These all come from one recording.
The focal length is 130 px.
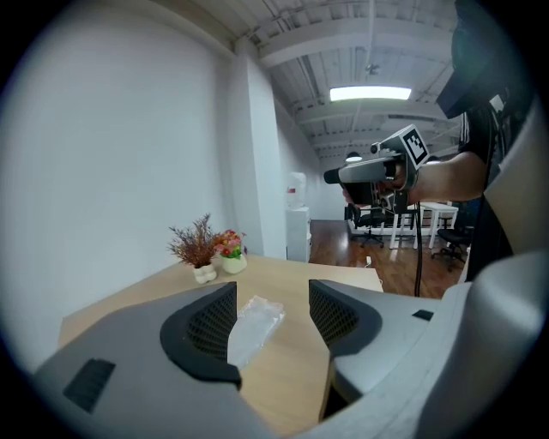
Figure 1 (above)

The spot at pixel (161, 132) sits 57.7 cm from the camera.
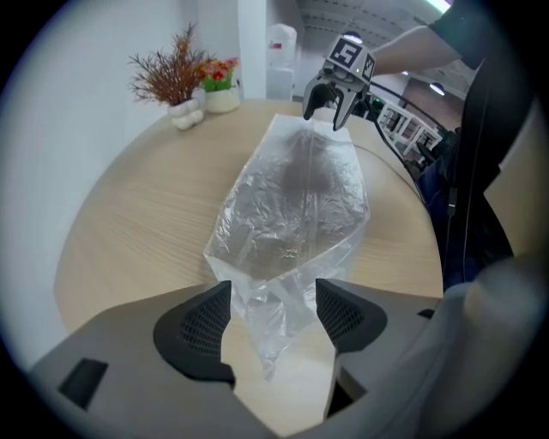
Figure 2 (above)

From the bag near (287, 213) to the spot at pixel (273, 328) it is 14.6 cm.
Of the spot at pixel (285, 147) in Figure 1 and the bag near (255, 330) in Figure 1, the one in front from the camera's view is the bag near (255, 330) in Figure 1.
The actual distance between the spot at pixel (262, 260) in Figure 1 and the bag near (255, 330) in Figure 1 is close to 39.9 cm.
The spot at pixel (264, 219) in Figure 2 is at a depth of 18.0 cm.
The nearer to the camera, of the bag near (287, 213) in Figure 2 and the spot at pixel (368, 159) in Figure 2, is the bag near (287, 213) in Figure 2.
